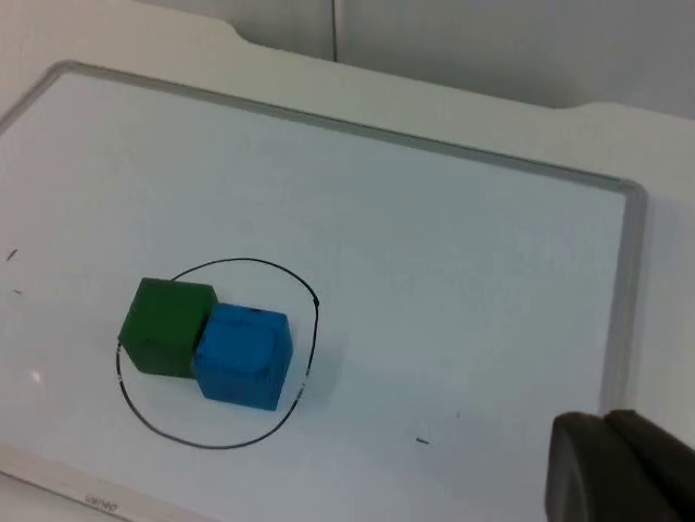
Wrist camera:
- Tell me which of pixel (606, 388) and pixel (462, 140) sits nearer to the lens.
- Pixel (606, 388).
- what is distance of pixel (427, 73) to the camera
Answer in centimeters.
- ~70.2 centimeters.
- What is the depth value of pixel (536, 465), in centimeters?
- ~41.9 centimeters.
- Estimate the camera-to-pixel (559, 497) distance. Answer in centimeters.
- ~11.5 centimeters.
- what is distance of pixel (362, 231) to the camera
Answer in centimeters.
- ~54.0 centimeters.
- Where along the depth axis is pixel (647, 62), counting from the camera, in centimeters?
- ~60.6 centimeters.
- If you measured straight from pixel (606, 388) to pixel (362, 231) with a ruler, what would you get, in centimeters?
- ~21.8 centimeters.
